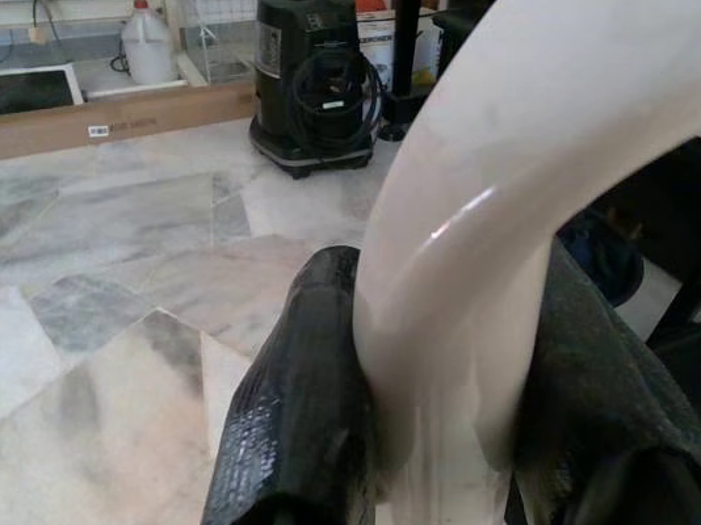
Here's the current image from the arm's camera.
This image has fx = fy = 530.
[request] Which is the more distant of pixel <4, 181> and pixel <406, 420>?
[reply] Pixel <4, 181>.
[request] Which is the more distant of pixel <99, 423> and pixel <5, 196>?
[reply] Pixel <5, 196>.
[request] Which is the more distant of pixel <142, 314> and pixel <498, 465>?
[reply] Pixel <142, 314>.
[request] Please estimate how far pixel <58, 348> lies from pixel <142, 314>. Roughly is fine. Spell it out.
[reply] One hundred forty-four millimetres.
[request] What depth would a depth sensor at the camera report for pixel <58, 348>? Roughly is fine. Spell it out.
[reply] Nine hundred twelve millimetres.
